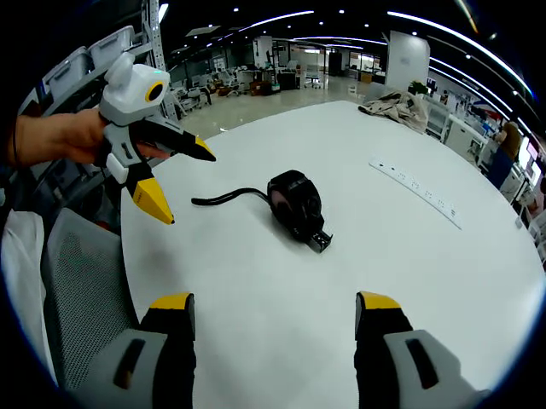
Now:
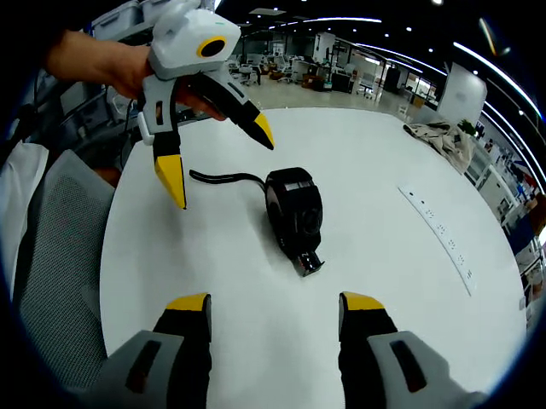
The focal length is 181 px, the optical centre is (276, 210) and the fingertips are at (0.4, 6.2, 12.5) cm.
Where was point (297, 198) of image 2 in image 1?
[299, 193]
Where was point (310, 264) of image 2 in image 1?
[322, 240]
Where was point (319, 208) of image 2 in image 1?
[317, 195]
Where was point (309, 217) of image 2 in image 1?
[313, 203]
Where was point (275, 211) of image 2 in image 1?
[283, 209]
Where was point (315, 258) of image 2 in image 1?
[324, 235]
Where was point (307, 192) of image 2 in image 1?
[305, 186]
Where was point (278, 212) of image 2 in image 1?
[287, 208]
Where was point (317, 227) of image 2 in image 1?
[319, 211]
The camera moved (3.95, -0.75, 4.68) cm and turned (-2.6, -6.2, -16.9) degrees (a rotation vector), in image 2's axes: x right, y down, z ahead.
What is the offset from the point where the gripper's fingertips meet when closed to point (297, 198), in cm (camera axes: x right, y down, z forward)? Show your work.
Same point in image 1: (299, 193)
Lens distortion: small
Without the rotation = (299, 193) rotated by (2.6, 6.2, 16.9) degrees = (324, 195)
Disparity in x = 324 - 297 = 27 px
Pixels from centre = 324 - 276 = 48 px
Depth = (focal length * move right - pixels from centre * move ahead) / disparity = (181 * 3.95 - 48 * 4.68) / 27 = (714.95 - 224.64) / 27 = 490.31 / 27 = 18.2 cm
Right of the camera = (x - centre x) * depth / focal length = (297 - 276) * 18.2 / 181 = 2.1 cm
Down from the camera = (y - centre y) * depth / focal length = (198 - 210) * 18.2 / 181 = -1.2 cm
Offset = (right, down, depth) - fingertips = (2.1, -1.2, 18.2) - (0.4, 6.2, 12.5) = (1.7, -7.4, 5.7) cm
Is that point where the fingertips would close? no
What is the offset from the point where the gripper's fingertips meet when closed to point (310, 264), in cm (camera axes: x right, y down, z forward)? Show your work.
Same point in image 1: (322, 240)
Lens distortion: small
Without the rotation = (322, 240) rotated by (2.6, 6.2, 16.9) degrees = (333, 248)
Disparity in x = 333 - 310 = 23 px
Pixels from centre = 333 - 276 = 57 px
Depth = (focal length * move right - pixels from centre * move ahead) / disparity = (181 * 3.95 - 57 * 4.68) / 23 = (714.95 - 266.76) / 23 = 448.19 / 23 = 19.5 cm
Right of the camera ≈ 3.9 cm
Down from the camera ≈ 6.1 cm
Offset = (right, down, depth) - fingertips = (3.9, 6.1, 19.5) - (0.4, 6.2, 12.5) = (3.5, -0.1, 7.0) cm
Is that point where the fingertips would close? no
